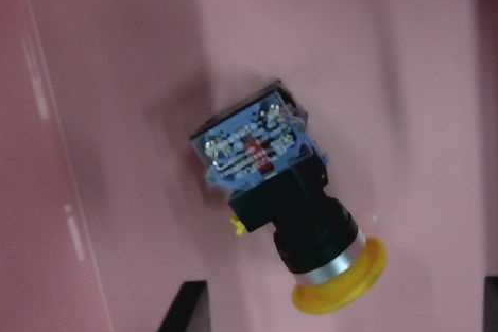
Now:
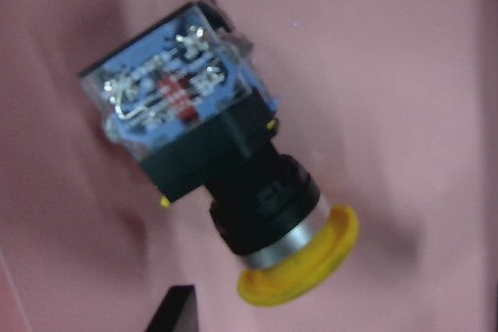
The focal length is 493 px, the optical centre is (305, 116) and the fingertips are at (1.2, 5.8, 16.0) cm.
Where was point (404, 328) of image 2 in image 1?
out of view
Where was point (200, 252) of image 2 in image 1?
[257, 270]
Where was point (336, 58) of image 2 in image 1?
[370, 123]
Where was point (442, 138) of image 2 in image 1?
[451, 187]
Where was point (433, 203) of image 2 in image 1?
[445, 237]
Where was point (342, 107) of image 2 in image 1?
[374, 161]
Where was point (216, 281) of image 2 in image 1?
[269, 293]
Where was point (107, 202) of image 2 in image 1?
[186, 229]
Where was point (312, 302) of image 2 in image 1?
[350, 312]
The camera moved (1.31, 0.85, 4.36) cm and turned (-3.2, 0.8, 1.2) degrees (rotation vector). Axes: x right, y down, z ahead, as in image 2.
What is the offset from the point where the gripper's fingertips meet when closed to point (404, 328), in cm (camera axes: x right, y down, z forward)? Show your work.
In image 1: out of view, so can't triangulate
Depth ≈ 17.2 cm
Right of the camera = (x - centre x) * depth / focal length = (404 - 305) * 17.2 / 493 = 3.5 cm
Down from the camera = (y - centre y) * depth / focal length = (328 - 116) * 17.2 / 493 = 7.4 cm
From the fingertips = (right, down, depth) - fingertips = (3.5, 7.4, 17.2) - (1.2, 5.8, 16.0) = (2.3, 1.6, 1.2) cm
Between the fingers? no
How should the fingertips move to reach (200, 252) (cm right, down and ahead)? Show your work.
In image 1: (257, 270)
Lens distortion: small
With the camera's turn undone = (257, 270) rotated by (3.2, -0.8, -1.2) degrees = (254, 241)
Shift in x = 254 - 200 = 54 px
Pixels from centre = 254 - 305 = -51 px
Depth = (focal length * move right - pixels from centre * move ahead) / shift = (493 * 1.31 - (-51) * 4.36) / 54 = (645.83 - (-222.36)) / 54 = 868.19 / 54 = 16.1 cm
Right of the camera = (x - centre x) * depth / focal length = (200 - 305) * 16.1 / 493 = -3.4 cm
Down from the camera = (y - centre y) * depth / focal length = (252 - 116) * 16.1 / 493 = 4.4 cm
From the fingertips = (right, down, depth) - fingertips = (-3.4, 4.4, 16.1) - (1.2, 5.8, 16.0) = (-4.6, -1.4, 0.1) cm
Between the fingers? maybe
